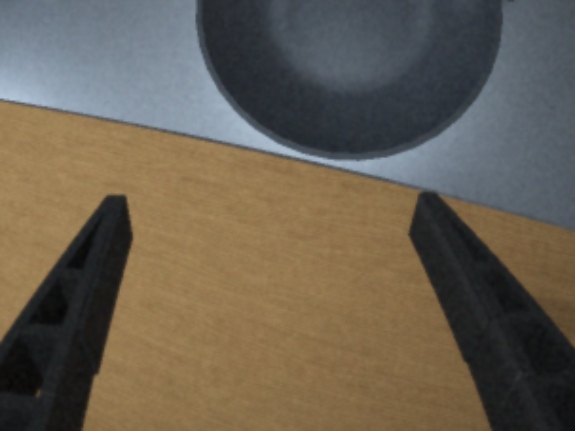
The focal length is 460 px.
> Is the surface at (x=205, y=223) nearer to the camera than the surface at (x=443, y=73), or the other way round?
the surface at (x=443, y=73)
> Estimate the distance between the camera and the bowl seen at (x=350, y=14). Report lengths in centimeters. No need to be exact.
20 cm
> Please tell me the depth of the surface at (x=190, y=86) as seen from the camera. Report lengths in centimeters. No need to be exact.
22 cm
